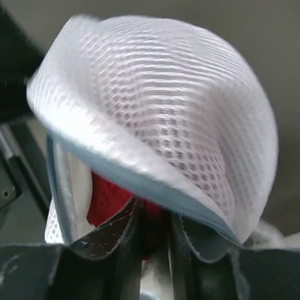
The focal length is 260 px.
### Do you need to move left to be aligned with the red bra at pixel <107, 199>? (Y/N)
Y

